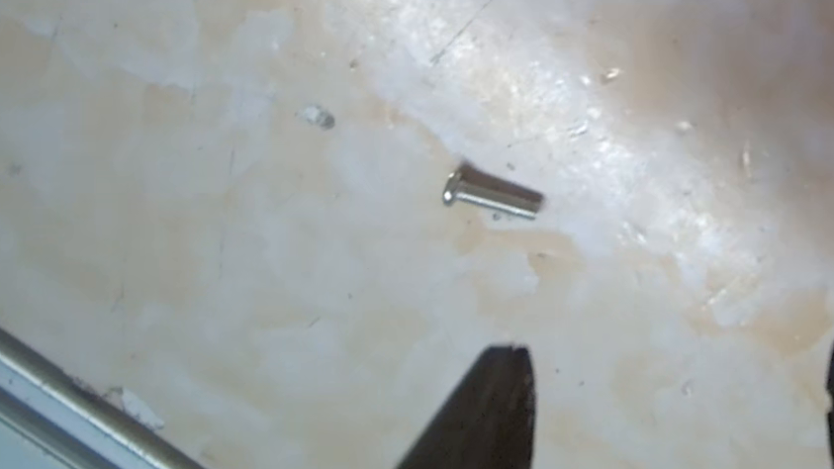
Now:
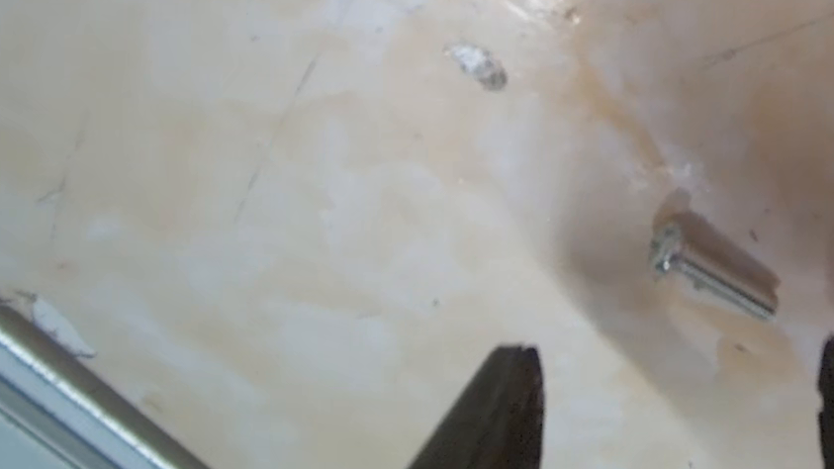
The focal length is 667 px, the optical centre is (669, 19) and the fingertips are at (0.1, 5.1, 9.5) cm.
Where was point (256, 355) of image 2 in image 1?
[258, 385]
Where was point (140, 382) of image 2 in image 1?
[196, 438]
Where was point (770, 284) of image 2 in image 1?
[536, 198]
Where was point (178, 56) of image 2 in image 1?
[164, 177]
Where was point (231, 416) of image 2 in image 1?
[256, 447]
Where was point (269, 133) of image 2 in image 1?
[222, 208]
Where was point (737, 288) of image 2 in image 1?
[512, 206]
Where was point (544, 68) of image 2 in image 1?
[351, 103]
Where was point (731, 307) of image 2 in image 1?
[521, 225]
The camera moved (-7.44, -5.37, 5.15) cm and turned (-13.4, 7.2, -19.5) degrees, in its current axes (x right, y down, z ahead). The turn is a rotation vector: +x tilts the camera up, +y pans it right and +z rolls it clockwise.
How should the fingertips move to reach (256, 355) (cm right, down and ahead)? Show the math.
Same point in image 1: (258, 385)
Lens distortion: small
With the camera's turn undone = (258, 385) rotated by (13.4, -7.2, 19.5) degrees = (91, 60)
Disparity in y = 60 - 355 = -295 px
Pixels from centre = 60 - 19 = 41 px
Depth = (focal length * move down - pixels from centre * move ahead) / disparity = (667 * (-5.37) - 41 * 5.15) / (-295) = (-3581.79 - 211.15) / (-295) = -3792.94 / (-295) = 12.9 cm
Right of the camera: about -8.1 cm
Down from the camera: about 6.0 cm
From the fingertips = (right, down, depth) - fingertips = (-8.1, 6.0, 12.9) - (0.1, 5.1, 9.5) = (-8.2, 0.9, 3.4) cm
Between the fingers? no
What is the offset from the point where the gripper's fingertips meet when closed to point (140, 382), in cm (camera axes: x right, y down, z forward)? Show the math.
Same point in image 1: (196, 438)
Lens distortion: small
With the camera's turn undone = (196, 438) rotated by (13.4, -7.2, 19.5) degrees = (14, 90)
Disparity in y = 90 - 382 = -292 px
Pixels from centre = 90 - 19 = 71 px
Depth = (focal length * move down - pixels from centre * move ahead) / disparity = (667 * (-5.37) - 71 * 5.15) / (-292) = (-3581.79 - 365.65) / (-292) = -3947.44 / (-292) = 13.5 cm
Right of the camera: about -10.8 cm
Down from the camera: about 6.9 cm
From the fingertips = (right, down, depth) - fingertips = (-10.8, 6.9, 13.5) - (0.1, 5.1, 9.5) = (-10.9, 1.8, 4.0) cm
Between the fingers? no
